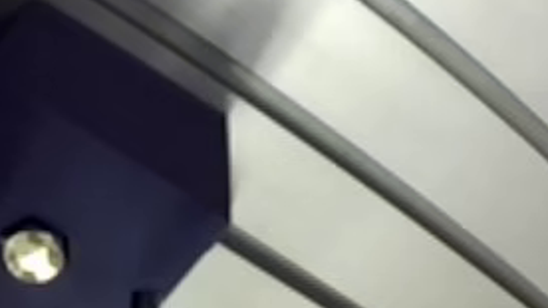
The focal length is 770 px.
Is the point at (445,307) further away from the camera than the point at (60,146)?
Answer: yes
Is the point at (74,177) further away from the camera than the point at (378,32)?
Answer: no
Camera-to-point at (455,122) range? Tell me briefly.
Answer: The camera is 261 millimetres from the point at (455,122).
